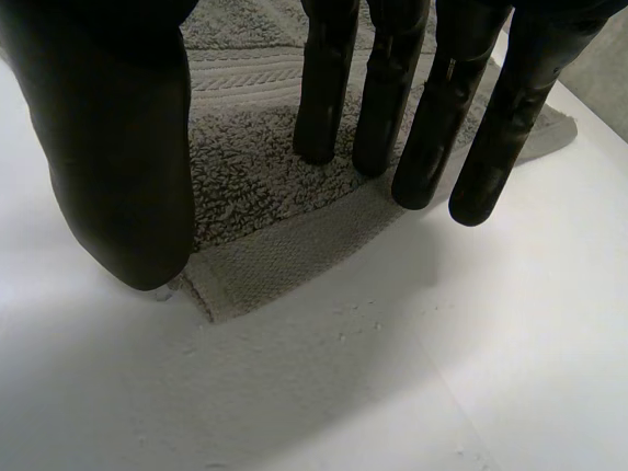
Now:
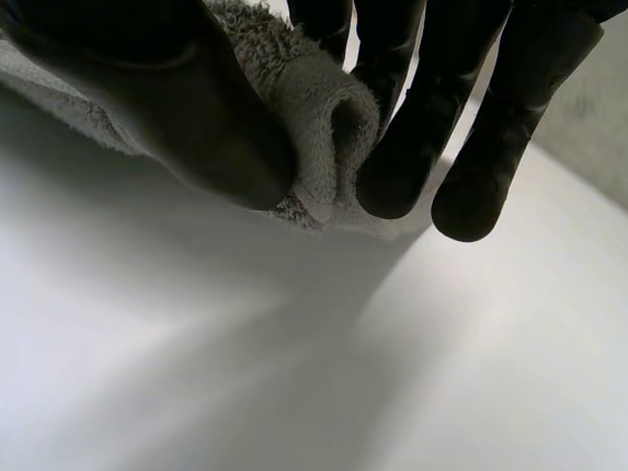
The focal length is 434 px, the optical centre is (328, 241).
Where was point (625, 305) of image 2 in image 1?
out of view
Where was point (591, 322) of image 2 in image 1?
out of view
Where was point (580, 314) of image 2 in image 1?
out of view
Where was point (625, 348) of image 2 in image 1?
out of view
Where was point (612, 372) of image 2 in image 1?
out of view
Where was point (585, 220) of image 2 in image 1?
out of view
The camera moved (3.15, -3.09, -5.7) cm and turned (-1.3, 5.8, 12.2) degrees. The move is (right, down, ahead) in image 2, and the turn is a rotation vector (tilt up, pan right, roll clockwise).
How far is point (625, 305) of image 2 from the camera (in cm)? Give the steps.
Match in image 1: out of view, so can't triangulate
Depth ≈ 39.8 cm
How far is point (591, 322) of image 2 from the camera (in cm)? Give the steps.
Match in image 1: out of view, so can't triangulate
Depth ≈ 36.9 cm
